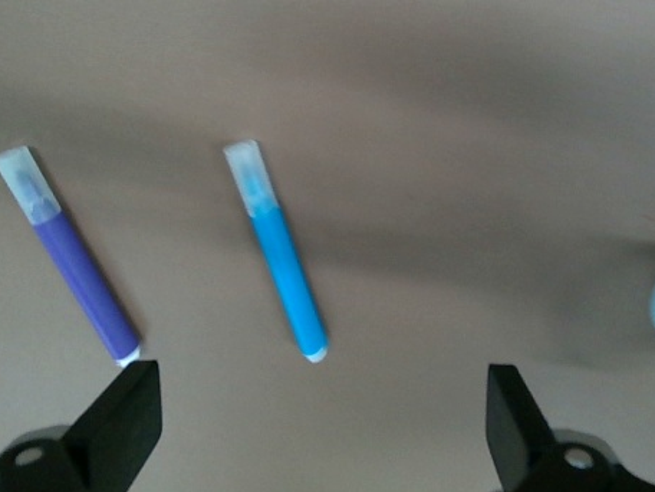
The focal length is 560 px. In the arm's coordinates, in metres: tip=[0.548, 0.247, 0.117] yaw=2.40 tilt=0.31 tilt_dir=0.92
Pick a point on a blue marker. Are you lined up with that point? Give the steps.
Blue marker: pixel (16, 166)
Where the gripper would land: (334, 191)
Error right in the image ≈ -0.148 m
Error up in the image ≈ 0.021 m
Image right, in the arm's axes = (cos(yaw), sin(yaw)) = (cos(2.40), sin(2.40)) = (-0.737, 0.675)
Image up, in the arm's axes = (-sin(yaw), cos(yaw)) = (-0.675, -0.737)
Move = error right · image right + error up · image up = -0.148 · (-0.737, 0.675) + 0.021 · (-0.675, -0.737) = (0.095, -0.115) m
Goal = tip + move = (0.548, 0.247) + (0.095, -0.115) = (0.643, 0.132) m
Length of the move = √(0.095² + (-0.115)²) = 0.149 m
Lined up (within 0.02 m)? 0.149 ≥ 0.02, so no
